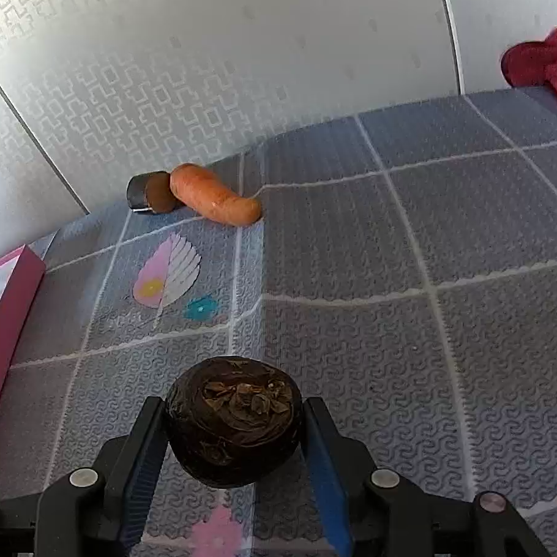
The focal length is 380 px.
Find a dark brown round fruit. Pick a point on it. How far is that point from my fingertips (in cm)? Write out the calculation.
Where the fingertips would meet: at (236, 406), depth ≈ 12.9 cm
Dark brown round fruit: at (232, 409), depth ≈ 10.3 cm
Ahead = object depth - fingertip depth = 10.3 - 12.9 = -2.6 cm
Right of the fingertips ≈ -0.1 cm
Down from the fingertips ≈ -0.7 cm
Distance = √(ahead² + right² + down²) = √((-2.6)² + (-0.1)² + (-0.7)²) = 2.7 cm
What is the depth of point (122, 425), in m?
0.175
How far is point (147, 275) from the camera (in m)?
0.245
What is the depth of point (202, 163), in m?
0.331
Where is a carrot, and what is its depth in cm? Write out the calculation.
Location: (195, 186)
Edge pixels: (203, 215), (223, 183)
Span in pixels = √((223 - 203)² + (215 - 183)²) = 38 px
Physical span ≈ 2.5 cm
Distance from the camera = focal length · physical span / span in pixels = 380 · 2.5 / 38 = 25.0 cm
